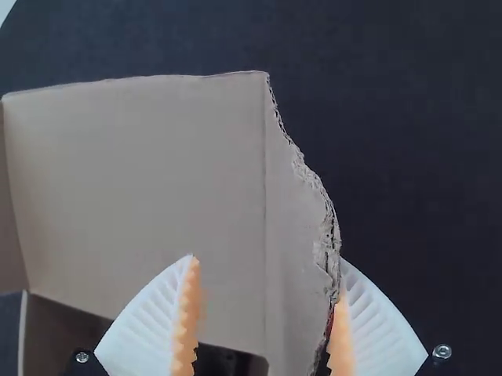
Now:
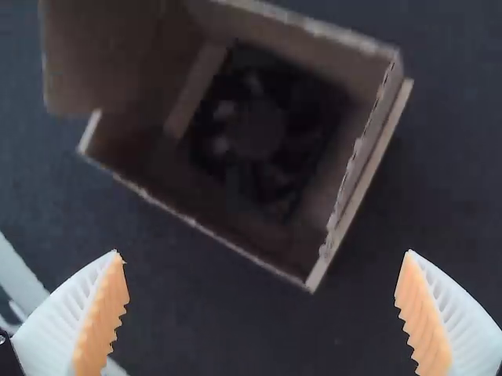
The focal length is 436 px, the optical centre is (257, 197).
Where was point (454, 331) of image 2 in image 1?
on the gripper
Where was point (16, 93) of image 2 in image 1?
out of view
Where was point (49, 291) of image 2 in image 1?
out of view
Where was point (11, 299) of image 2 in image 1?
out of view
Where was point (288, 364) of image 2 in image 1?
out of view
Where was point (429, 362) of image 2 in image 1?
on the gripper
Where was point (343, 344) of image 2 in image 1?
out of view
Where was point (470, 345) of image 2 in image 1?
on the gripper
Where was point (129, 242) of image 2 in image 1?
out of view
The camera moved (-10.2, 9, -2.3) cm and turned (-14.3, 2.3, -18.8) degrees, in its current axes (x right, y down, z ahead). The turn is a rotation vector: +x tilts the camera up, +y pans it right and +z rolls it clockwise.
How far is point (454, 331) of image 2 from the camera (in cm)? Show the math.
Match in image 1: it moves with the camera, so can't triangulate
Depth by eye ≈ 9.5 cm
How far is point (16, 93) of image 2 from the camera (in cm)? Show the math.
Match in image 1: out of view, so can't triangulate
Depth by eye ≈ 38.0 cm
